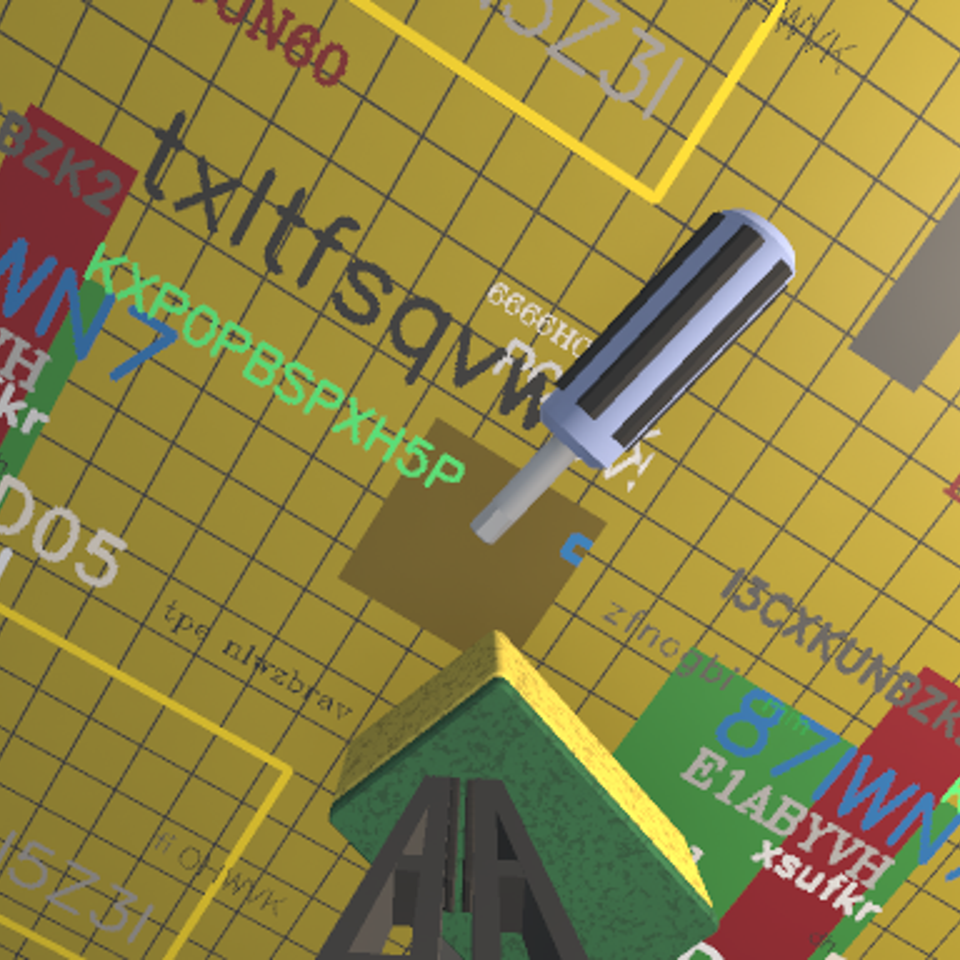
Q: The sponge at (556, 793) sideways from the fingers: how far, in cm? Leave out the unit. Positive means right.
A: 2.4
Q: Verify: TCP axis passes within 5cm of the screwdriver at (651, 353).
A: no
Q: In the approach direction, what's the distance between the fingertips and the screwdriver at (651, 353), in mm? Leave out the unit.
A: 90
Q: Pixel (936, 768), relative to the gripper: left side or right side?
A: right
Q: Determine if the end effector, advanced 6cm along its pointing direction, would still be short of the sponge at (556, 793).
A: yes
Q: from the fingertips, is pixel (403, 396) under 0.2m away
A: yes
